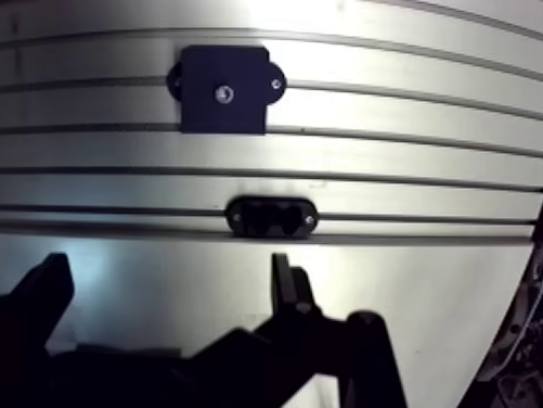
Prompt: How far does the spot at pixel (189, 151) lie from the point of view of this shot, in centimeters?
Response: around 43.7 cm

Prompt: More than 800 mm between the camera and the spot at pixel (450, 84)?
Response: no

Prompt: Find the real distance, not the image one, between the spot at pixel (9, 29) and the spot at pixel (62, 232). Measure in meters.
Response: around 0.249 m

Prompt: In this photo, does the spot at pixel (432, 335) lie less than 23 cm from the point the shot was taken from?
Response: no

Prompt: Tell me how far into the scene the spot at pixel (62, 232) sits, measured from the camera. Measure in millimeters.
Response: around 456 mm

